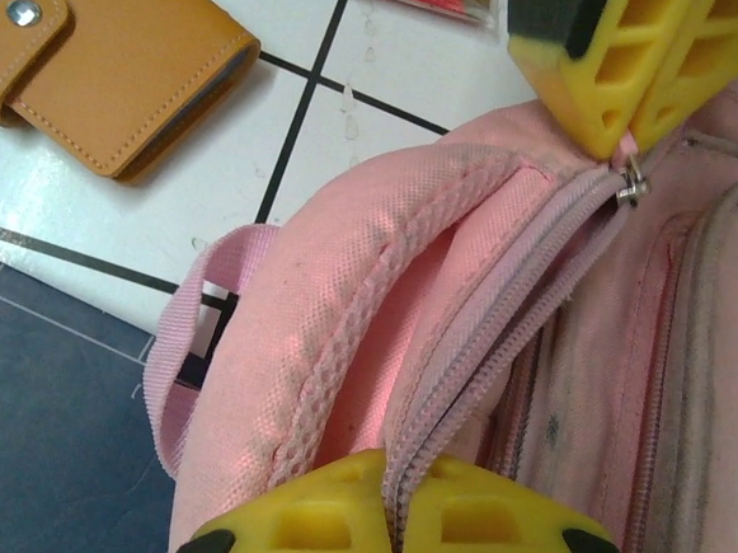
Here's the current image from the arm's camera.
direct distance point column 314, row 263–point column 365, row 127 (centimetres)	12.6
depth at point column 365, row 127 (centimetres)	20.8
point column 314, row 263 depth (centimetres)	9.6
